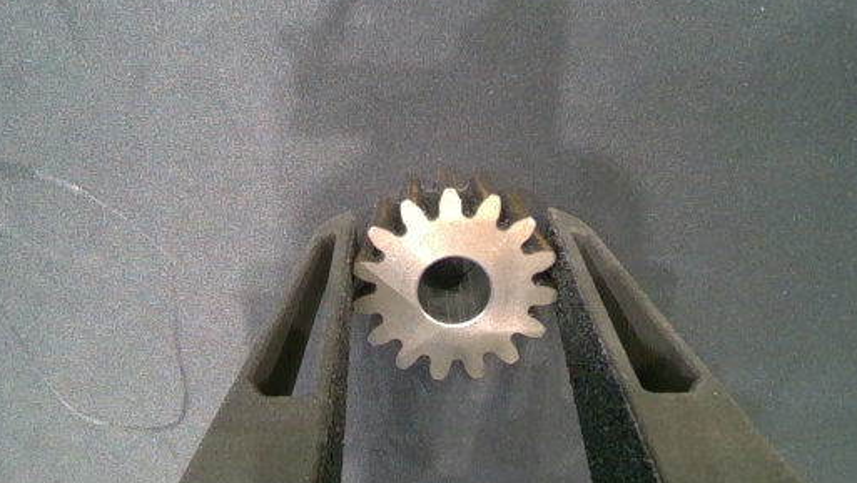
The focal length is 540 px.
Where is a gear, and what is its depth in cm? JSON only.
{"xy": [455, 294], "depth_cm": 12.0}
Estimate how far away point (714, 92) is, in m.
0.12
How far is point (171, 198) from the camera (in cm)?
13.1
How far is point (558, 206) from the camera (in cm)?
12.6
